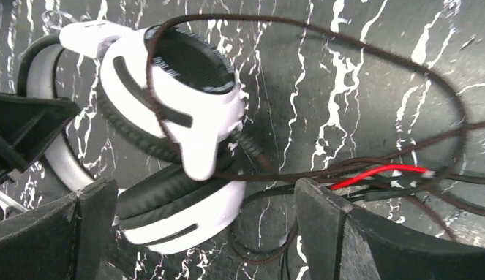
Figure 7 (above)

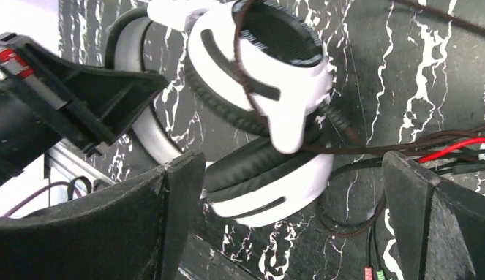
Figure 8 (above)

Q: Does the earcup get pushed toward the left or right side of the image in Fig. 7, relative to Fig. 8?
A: left
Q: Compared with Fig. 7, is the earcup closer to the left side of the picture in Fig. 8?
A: no
